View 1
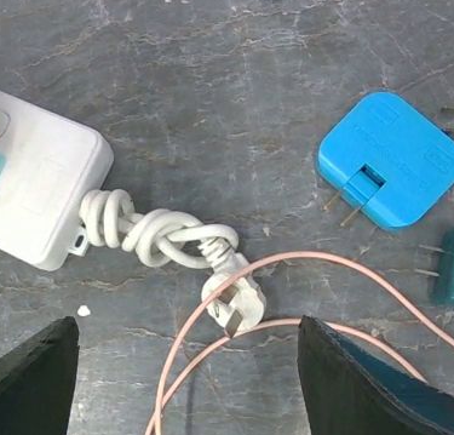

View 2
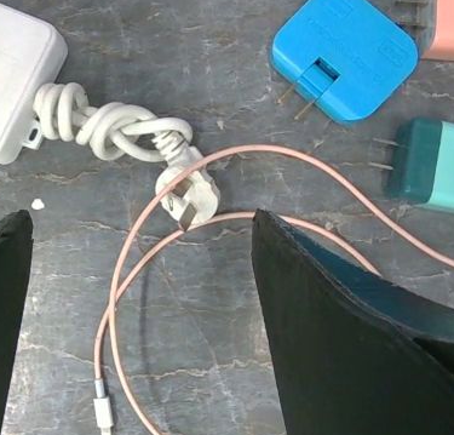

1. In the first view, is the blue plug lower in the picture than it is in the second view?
yes
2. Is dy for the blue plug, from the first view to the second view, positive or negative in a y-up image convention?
positive
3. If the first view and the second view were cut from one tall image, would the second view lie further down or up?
down
